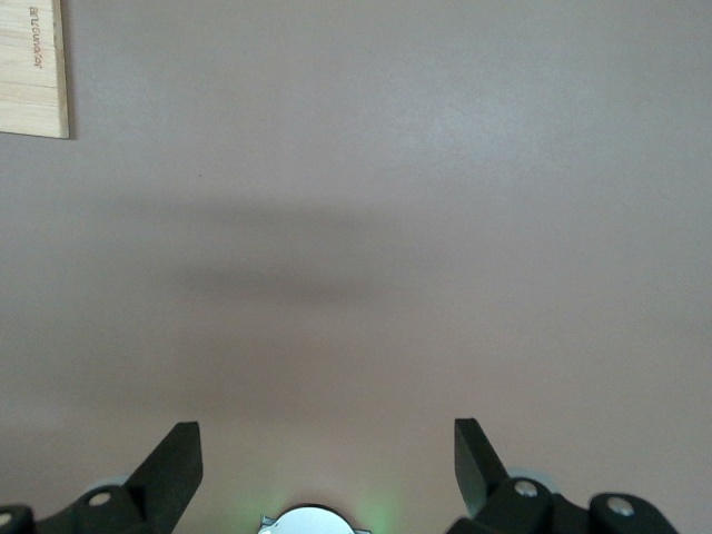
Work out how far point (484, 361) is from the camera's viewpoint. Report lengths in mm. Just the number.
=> 622
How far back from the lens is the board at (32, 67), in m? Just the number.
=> 0.554
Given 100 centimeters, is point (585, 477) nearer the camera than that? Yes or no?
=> yes
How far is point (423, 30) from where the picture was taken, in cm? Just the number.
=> 52.4
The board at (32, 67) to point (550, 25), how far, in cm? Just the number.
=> 65.5
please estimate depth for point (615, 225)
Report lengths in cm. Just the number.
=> 56.3
